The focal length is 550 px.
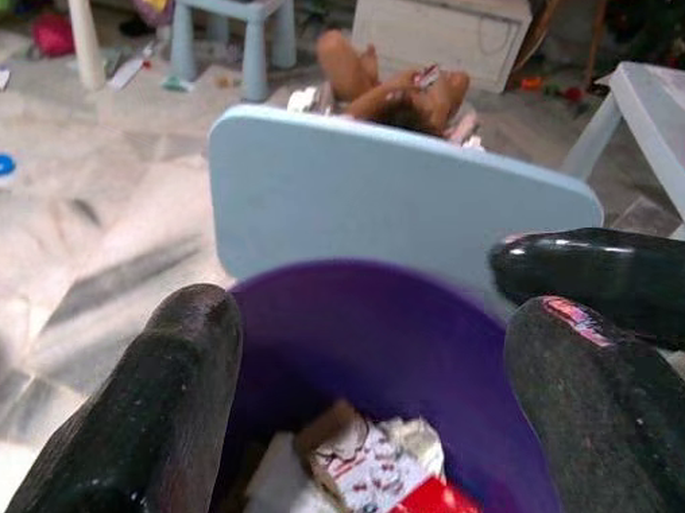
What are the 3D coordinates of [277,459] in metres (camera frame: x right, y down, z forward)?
(-0.060, 0.187, 0.498)

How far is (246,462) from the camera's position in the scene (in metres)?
0.490

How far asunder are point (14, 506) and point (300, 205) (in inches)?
18.34

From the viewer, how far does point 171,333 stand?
7.6cm

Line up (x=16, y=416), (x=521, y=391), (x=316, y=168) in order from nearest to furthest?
(x=521, y=391) < (x=316, y=168) < (x=16, y=416)

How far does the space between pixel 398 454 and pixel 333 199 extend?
0.239m

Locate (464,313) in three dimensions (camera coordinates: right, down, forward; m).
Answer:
(0.093, 0.043, 0.417)

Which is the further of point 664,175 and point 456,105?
point 456,105

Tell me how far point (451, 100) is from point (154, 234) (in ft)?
2.508

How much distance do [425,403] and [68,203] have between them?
3.507 ft

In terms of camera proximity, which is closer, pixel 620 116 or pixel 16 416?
pixel 16 416

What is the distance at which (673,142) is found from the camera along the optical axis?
93.0cm

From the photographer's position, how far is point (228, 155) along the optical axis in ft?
1.652

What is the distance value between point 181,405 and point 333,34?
123.0 cm

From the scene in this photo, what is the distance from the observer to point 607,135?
1.222m

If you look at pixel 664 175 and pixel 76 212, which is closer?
pixel 664 175

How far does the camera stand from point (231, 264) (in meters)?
0.570

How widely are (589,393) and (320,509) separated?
1.487 ft

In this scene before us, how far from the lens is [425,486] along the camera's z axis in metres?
0.468

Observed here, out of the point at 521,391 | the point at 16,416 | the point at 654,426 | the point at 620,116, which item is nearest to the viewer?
the point at 654,426

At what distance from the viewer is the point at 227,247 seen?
559 millimetres

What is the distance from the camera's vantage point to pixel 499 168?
1.538 feet

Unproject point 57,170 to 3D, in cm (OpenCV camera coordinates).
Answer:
(-69.1, -20.9, 132.5)
